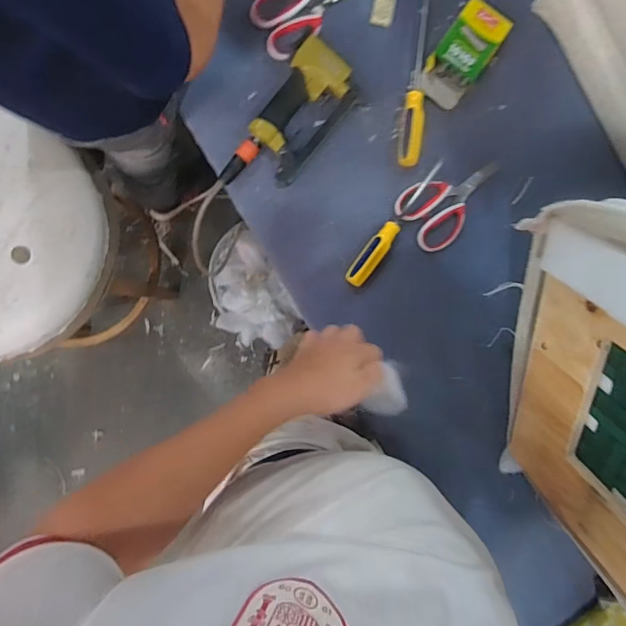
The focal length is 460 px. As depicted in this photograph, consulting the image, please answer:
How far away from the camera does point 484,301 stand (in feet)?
2.512

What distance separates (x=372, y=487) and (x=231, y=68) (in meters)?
0.667

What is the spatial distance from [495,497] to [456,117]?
2.075 feet

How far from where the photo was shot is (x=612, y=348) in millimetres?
531

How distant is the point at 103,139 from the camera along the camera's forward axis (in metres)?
0.682

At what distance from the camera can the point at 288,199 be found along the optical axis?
74.3 cm

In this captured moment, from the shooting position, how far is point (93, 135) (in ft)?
2.188

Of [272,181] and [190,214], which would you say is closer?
[272,181]

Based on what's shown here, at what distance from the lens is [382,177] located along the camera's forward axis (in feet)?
2.454

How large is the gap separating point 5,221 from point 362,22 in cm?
67.3

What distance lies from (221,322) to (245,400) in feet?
2.381

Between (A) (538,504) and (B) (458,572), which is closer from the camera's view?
(B) (458,572)

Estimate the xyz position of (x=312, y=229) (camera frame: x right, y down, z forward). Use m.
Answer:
(-0.001, -0.134, 0.747)

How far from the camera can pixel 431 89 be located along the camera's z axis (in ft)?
2.507

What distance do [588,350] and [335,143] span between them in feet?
1.554

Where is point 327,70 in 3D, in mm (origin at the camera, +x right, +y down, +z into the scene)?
(22, -370, 707)

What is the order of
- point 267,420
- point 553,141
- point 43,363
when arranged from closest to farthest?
point 267,420
point 553,141
point 43,363

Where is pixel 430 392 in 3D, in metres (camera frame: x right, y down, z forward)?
(0.195, 0.131, 0.769)

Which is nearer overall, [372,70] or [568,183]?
[372,70]

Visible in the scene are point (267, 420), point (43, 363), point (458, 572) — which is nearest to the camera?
point (458, 572)

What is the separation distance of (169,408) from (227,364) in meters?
0.251

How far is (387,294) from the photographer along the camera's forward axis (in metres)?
0.763

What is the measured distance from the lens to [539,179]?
86.6cm
